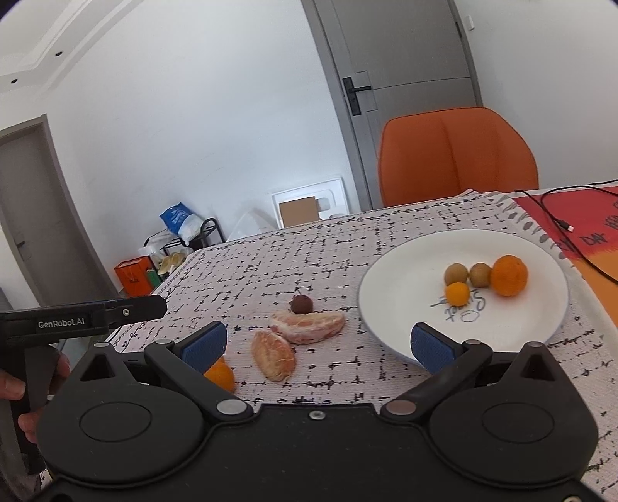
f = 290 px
From where the picture was taken, the spot at pixel 459,203 is about 1.6ft away.
Seen from the camera, the spot at pixel 123,134 lies at a depth of 5.7ft.
Looking through the camera, the spot at pixel 352,154 is about 5.4ft away.
The estimated depth of the spot at pixel 247,385 from the camera is 0.8ft.
The camera's distance to the spot at pixel 299,183 comes out to 5.9ft.
The depth of the spot at pixel 321,16 exceeds that of the spot at pixel 394,422 by 3.9ft.
Going straight from the spot at pixel 459,203 to the spot at pixel 123,134 covers 7.7ft.
